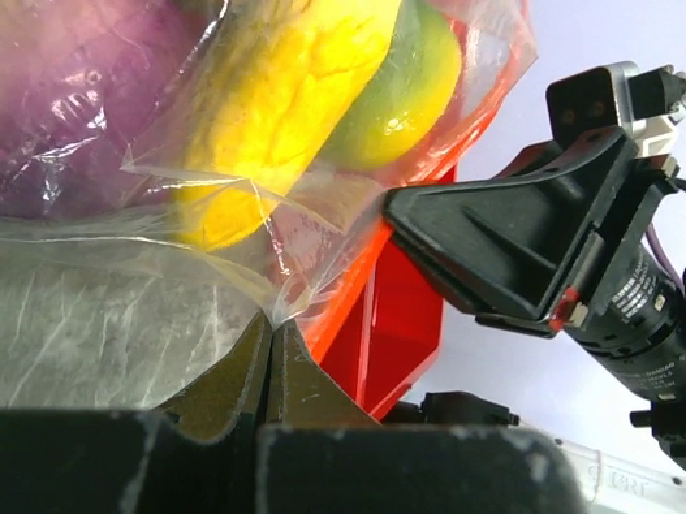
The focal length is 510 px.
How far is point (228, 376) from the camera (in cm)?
9.6
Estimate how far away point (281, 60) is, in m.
0.14
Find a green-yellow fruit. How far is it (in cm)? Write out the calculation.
Location: (410, 90)
Opposite edges: (362, 170), (444, 17)
Span in pixels = sqrt((444 - 362)**2 + (170 - 17)**2) = 174 px
Physical span ~ 6.5 cm
Depth = focal length * physical span / span in pixels = 510 * 6.5 / 174 = 19.1 cm
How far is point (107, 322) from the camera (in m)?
0.22
